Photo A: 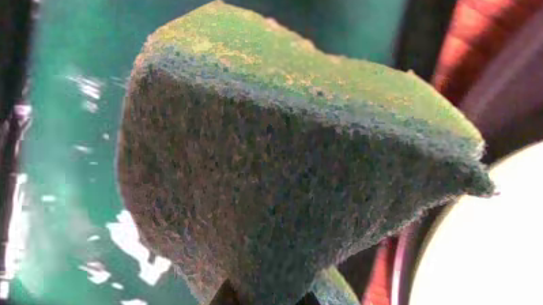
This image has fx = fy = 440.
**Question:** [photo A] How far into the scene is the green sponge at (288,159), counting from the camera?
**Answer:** 2.9 in

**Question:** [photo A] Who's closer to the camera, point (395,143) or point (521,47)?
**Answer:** point (395,143)

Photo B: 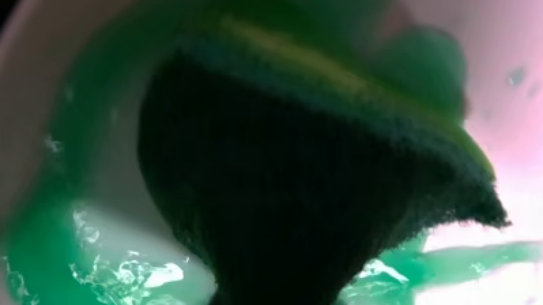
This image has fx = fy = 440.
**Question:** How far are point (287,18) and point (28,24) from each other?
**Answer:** 1.7 in

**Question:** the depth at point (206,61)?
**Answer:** 2.9 in

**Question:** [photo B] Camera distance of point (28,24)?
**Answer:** 2.8 in

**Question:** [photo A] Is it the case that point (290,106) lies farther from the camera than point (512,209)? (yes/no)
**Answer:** no

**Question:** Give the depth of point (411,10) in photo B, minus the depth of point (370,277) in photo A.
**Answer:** -6.8 in

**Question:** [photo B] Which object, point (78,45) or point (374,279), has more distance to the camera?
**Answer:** point (374,279)

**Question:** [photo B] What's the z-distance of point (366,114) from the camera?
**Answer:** 3.2 in

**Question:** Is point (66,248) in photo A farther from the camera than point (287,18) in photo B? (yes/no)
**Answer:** yes

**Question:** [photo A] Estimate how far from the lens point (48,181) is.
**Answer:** 8.7 in

